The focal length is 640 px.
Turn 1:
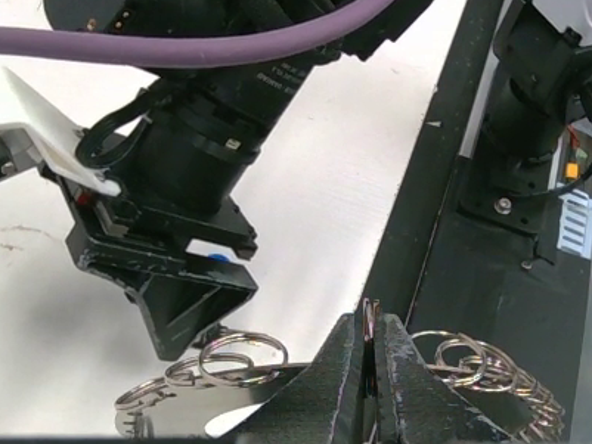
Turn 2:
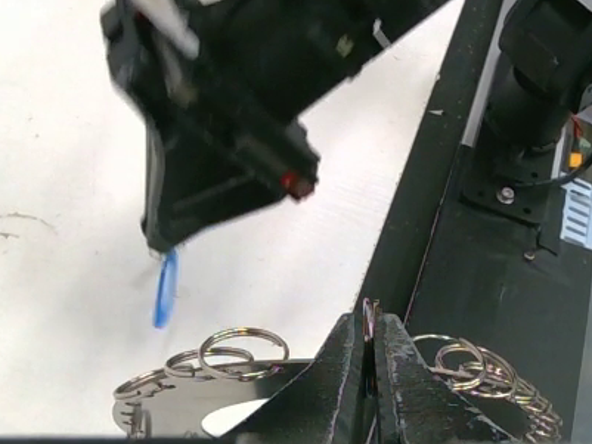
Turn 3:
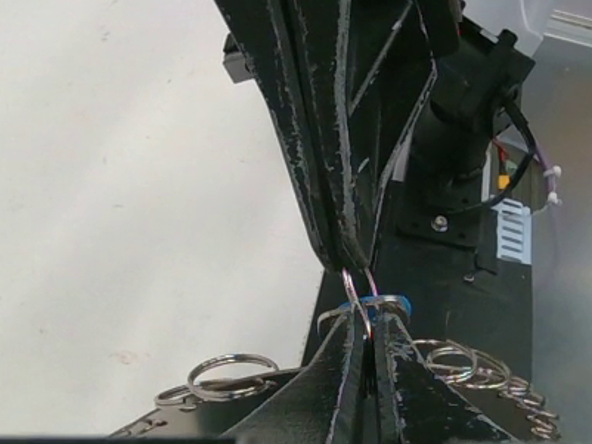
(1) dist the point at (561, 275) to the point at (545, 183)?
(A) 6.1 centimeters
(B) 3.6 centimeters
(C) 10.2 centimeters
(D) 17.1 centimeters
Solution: C
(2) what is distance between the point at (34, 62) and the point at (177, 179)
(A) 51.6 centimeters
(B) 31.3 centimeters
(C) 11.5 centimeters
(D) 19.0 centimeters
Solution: D
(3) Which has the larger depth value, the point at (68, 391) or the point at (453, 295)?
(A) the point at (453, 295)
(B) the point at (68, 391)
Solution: A
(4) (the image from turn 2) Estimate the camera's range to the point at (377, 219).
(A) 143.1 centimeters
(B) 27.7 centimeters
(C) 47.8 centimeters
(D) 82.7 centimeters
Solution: C
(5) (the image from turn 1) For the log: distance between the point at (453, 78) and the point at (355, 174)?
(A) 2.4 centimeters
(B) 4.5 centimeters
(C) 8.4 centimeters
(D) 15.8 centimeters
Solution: D
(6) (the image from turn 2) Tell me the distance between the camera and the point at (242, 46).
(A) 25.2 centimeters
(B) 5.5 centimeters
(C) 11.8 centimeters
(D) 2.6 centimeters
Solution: A
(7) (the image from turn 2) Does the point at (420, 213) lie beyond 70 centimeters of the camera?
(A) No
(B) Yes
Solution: A
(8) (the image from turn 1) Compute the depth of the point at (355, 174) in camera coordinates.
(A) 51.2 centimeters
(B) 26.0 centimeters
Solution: A
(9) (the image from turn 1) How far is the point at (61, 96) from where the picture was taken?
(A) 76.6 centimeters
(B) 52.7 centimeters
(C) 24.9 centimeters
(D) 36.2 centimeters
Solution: B
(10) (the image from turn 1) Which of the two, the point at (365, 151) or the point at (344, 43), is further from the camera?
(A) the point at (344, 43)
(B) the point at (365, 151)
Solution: B
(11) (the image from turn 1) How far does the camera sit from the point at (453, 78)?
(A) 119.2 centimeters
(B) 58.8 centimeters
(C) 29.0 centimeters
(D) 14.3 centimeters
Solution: B
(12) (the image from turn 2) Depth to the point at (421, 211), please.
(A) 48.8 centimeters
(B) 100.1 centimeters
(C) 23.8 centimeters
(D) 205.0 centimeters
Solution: A
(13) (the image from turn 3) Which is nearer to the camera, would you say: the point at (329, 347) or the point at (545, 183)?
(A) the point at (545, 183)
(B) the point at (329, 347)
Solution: B
